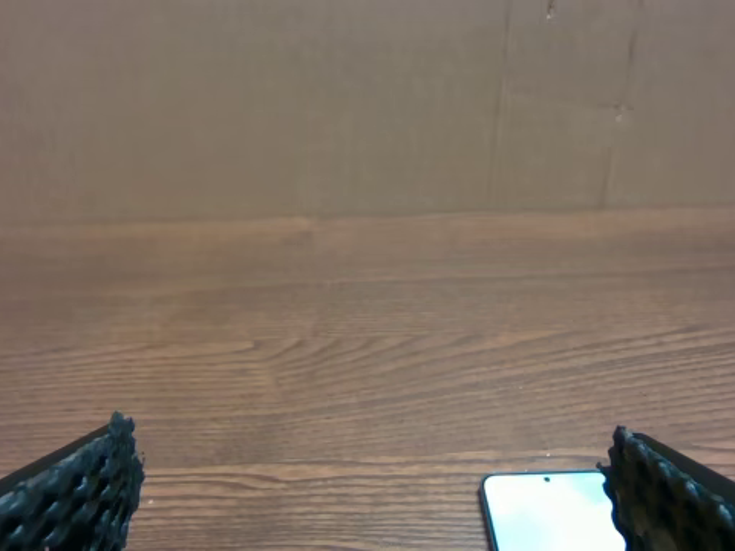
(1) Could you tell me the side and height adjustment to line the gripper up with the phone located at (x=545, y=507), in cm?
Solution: right: 9.1; down: 15.8
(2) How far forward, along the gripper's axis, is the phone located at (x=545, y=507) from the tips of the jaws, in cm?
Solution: 11.5
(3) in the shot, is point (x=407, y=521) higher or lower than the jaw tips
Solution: lower
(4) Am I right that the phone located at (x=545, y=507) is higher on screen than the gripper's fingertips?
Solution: no
